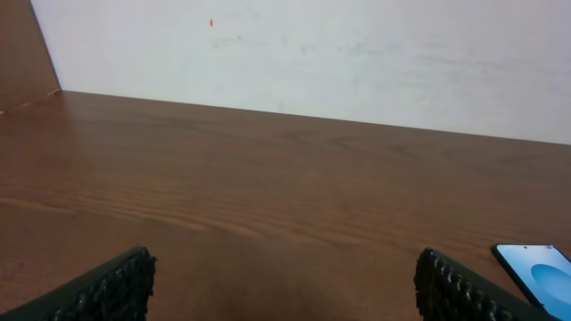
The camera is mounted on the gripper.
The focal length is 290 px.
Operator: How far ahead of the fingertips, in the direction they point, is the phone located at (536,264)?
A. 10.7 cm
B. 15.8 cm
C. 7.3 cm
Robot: B
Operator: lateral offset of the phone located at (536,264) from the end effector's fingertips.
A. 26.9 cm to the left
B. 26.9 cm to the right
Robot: B
